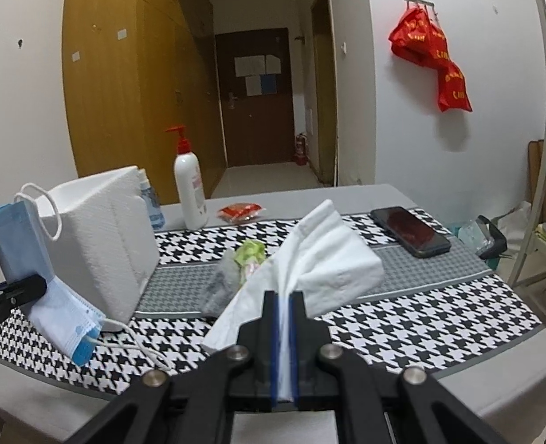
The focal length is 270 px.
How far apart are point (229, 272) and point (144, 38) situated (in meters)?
1.680

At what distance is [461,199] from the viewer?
4.870 feet

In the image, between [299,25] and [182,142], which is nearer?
[182,142]

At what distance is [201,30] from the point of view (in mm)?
2541

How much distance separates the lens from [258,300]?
0.138 m

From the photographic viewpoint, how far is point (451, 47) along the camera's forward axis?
107.2 centimetres

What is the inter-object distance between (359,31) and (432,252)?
1.500m

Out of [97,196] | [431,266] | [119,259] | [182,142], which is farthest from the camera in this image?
[182,142]

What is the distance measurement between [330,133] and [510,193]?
190.1cm

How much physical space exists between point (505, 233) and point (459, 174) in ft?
1.825

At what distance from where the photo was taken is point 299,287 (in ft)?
0.469

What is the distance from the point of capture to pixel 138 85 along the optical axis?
1273mm

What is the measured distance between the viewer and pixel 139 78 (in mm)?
1263

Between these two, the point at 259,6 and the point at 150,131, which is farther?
the point at 259,6

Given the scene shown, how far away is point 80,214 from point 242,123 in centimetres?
388.5

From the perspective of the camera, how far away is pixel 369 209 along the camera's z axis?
1.761ft

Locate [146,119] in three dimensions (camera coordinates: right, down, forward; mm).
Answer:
(-754, -609, 1414)

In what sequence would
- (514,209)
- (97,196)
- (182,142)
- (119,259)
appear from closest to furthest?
1. (97,196)
2. (119,259)
3. (182,142)
4. (514,209)

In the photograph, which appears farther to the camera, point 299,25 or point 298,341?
point 299,25

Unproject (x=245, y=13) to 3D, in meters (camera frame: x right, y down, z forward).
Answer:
(-0.427, -3.024, 3.073)

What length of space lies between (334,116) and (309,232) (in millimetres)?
2818

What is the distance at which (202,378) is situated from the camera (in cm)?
6.3

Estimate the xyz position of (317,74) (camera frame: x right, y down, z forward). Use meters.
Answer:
(0.460, -1.563, 2.550)
